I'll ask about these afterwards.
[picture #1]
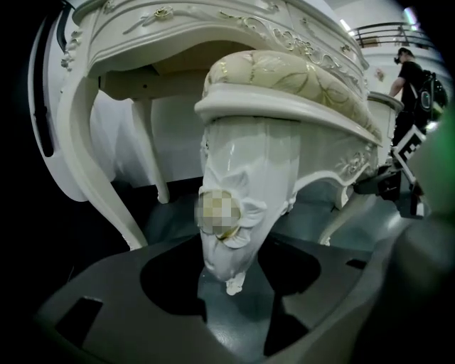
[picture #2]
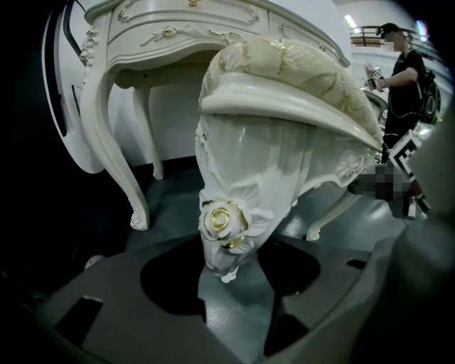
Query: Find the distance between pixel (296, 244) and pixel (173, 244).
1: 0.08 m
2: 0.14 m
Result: 1
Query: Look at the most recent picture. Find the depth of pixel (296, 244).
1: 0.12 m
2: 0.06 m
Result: 2
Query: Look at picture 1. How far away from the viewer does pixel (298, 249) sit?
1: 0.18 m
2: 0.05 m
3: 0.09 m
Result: 2
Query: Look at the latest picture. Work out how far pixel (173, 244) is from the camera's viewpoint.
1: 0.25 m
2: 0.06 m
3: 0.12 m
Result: 2
